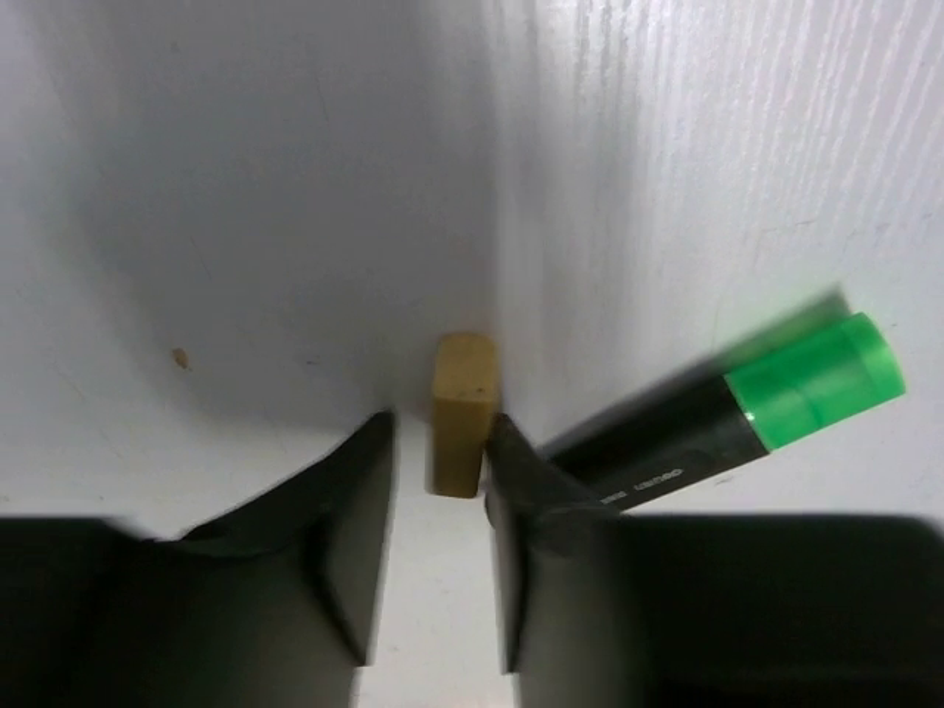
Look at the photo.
Input: Next: overall length of the small block eraser.
[A] 61 mm
[B] 40 mm
Output: B
Input: gripper aperture needed for the small block eraser?
Output: 13 mm
Input: Find the true width of the green cap.
[A] 22 mm
[B] 42 mm
Output: A
